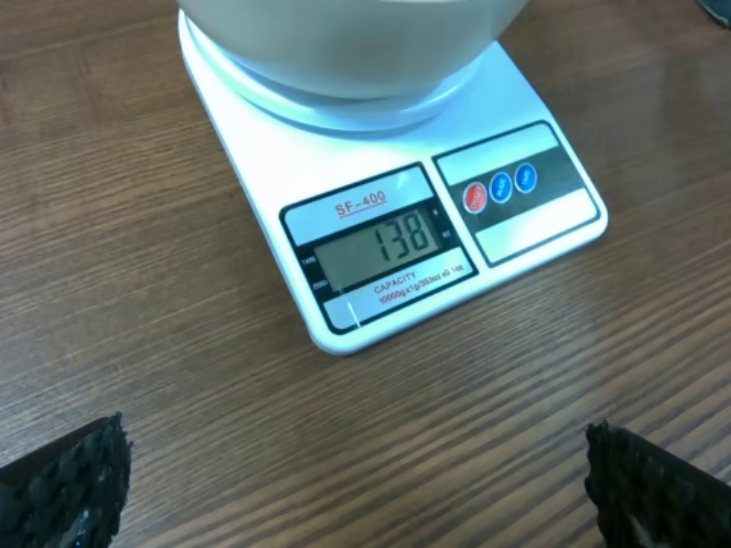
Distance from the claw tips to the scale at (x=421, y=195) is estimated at 5.4in.
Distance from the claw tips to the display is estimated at 4.5in.
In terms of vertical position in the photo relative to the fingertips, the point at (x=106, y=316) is further up.
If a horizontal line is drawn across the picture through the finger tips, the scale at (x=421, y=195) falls above it.
